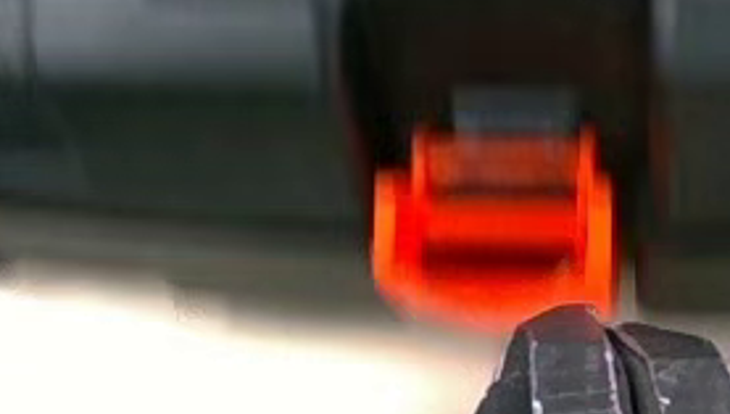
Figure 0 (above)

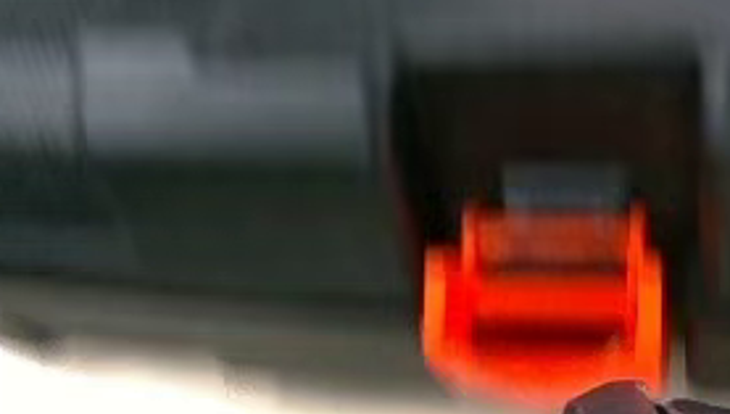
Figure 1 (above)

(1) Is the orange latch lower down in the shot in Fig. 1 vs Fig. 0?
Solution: Yes.
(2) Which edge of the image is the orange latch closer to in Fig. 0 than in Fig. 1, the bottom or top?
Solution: Top.
